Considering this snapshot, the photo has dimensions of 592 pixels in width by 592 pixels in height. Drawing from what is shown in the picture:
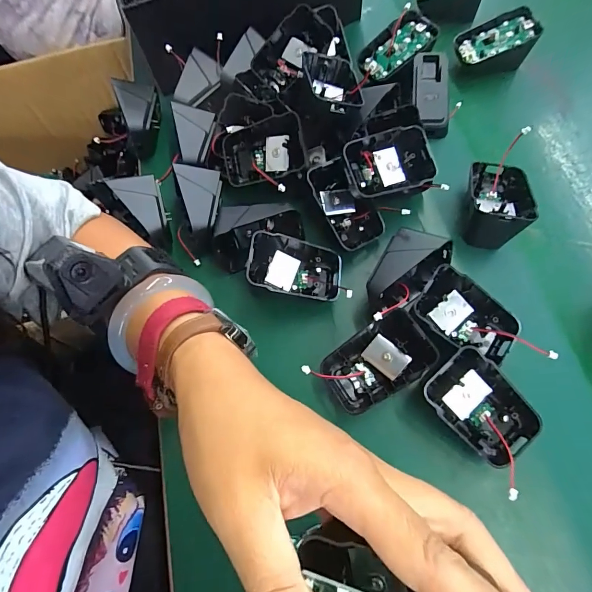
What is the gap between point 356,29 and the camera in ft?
1.370

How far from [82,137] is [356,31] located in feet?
1.589

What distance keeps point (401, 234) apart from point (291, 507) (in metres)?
0.198

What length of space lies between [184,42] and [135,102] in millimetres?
71

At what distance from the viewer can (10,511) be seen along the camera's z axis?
158mm

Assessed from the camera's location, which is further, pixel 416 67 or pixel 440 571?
pixel 416 67

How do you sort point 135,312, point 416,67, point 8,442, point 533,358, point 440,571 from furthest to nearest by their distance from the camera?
point 416,67 → point 533,358 → point 135,312 → point 8,442 → point 440,571

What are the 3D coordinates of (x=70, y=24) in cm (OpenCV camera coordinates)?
(-39.5, -47.6, 65.9)

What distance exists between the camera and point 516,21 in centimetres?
35.7

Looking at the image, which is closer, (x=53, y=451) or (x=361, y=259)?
(x=53, y=451)

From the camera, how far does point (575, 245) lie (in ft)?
0.992

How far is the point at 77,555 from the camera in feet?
0.622

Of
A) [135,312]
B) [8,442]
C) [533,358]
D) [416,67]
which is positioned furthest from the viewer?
[416,67]

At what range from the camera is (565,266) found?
11.69 inches

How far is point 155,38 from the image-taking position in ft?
1.094

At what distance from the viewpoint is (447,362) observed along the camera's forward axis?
22.4 cm

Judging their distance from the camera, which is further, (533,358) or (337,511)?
(533,358)

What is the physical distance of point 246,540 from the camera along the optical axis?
12.7 cm

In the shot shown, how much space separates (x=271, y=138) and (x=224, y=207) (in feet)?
0.229

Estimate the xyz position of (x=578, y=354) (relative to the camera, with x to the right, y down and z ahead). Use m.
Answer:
(0.205, 0.043, 0.272)

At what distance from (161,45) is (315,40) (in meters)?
0.139

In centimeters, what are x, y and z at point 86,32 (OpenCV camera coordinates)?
(-37.7, -47.5, 67.7)

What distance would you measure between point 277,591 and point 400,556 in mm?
43
